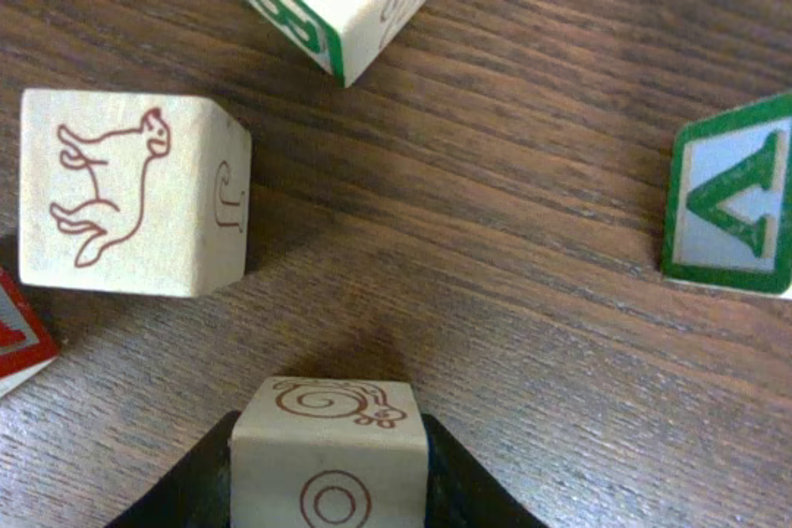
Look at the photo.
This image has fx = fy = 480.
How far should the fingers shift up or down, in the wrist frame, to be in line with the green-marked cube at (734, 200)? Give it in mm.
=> up: 48mm
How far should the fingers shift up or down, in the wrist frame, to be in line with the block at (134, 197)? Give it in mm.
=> up: 50mm
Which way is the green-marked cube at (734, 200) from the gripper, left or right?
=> right
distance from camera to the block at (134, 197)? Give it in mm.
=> 71mm
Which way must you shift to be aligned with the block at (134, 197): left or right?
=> left
